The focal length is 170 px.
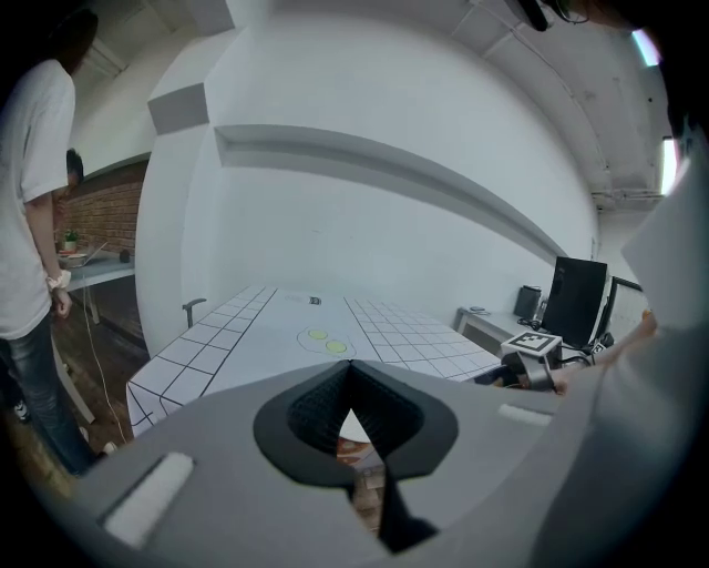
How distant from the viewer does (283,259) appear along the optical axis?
2.550 ft

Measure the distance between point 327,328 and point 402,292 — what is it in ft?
1.97

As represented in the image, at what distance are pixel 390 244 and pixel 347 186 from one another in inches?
14.39

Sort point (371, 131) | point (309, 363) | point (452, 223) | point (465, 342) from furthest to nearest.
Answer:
1. point (452, 223)
2. point (371, 131)
3. point (465, 342)
4. point (309, 363)

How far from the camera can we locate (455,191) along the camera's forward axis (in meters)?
0.85

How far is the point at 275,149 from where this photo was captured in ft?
2.17

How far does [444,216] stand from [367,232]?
1.596 feet

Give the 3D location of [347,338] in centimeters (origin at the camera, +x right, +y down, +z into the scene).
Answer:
(-1.5, 13.9, 39.5)

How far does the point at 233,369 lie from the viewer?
0.21 m

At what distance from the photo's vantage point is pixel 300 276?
0.81m

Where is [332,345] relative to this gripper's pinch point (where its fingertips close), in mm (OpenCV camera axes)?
(-53, 87, 243)

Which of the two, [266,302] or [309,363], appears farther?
[266,302]

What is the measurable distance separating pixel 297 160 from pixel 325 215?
32.0 cm

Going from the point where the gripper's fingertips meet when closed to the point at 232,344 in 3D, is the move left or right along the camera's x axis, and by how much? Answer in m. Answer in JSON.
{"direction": "left", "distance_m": 0.239}

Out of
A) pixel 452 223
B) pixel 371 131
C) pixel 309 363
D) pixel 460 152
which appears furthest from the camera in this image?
pixel 452 223

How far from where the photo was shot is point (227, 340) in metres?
0.27

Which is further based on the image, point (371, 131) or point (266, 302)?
point (371, 131)

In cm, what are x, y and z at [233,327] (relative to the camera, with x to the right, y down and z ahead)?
(-26.8, 10.2, 31.9)

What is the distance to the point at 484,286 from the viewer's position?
102.4 centimetres

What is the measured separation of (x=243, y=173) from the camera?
2.157 feet

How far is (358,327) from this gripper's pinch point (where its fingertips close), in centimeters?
36.8

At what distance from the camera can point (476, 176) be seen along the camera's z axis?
69.7cm

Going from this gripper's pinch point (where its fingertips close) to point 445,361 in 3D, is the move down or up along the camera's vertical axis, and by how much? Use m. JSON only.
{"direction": "down", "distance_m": 0.138}

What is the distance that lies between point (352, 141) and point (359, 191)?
9.36 inches

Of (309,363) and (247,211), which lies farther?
(247,211)

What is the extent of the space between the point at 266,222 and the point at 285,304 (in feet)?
1.50

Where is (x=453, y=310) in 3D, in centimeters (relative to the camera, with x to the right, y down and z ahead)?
(66.5, 18.7, 100.8)
